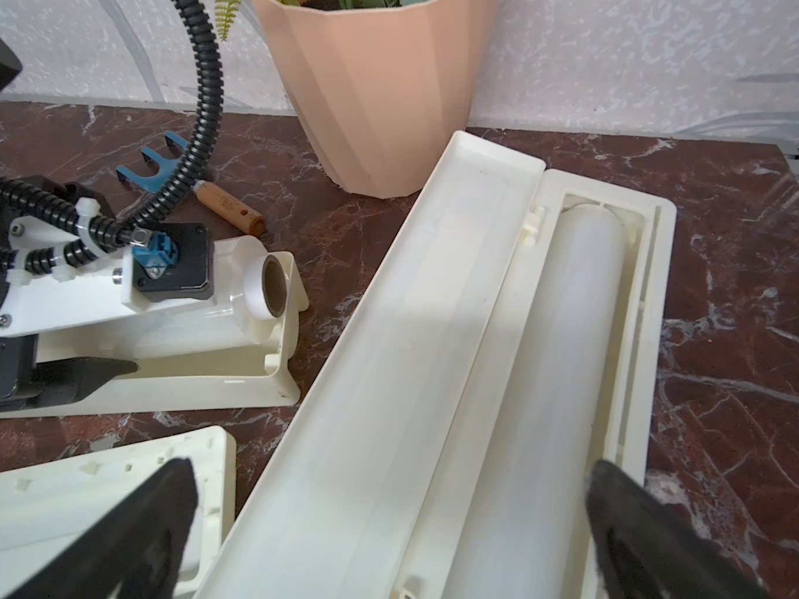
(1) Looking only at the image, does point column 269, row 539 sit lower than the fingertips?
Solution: yes
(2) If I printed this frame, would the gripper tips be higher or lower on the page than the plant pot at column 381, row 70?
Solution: lower
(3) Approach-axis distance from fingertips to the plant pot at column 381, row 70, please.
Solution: 23.2 centimetres
